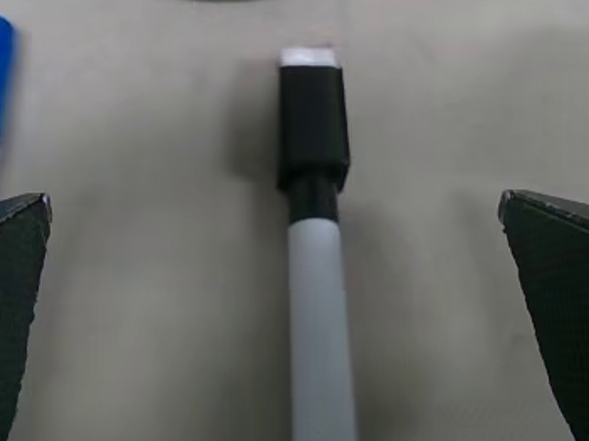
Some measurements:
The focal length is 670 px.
* **the black-capped marker @ (316, 309) camera distance:** 0.109 m.
* **point (411, 198) to the black-capped marker @ (316, 309) dist:** 0.030 m.
* **point (108, 420) depth estimate:** 0.100 m.
* **point (237, 155) distance from point (125, 357):** 0.044 m.
* **sensor-to-point (309, 88) distance:** 0.125 m.
* **depth reading for point (411, 198):** 0.125 m.
* **straight-line distance point (197, 284) to point (309, 88):** 0.042 m.
* **point (125, 357) distance from lens:** 0.106 m.
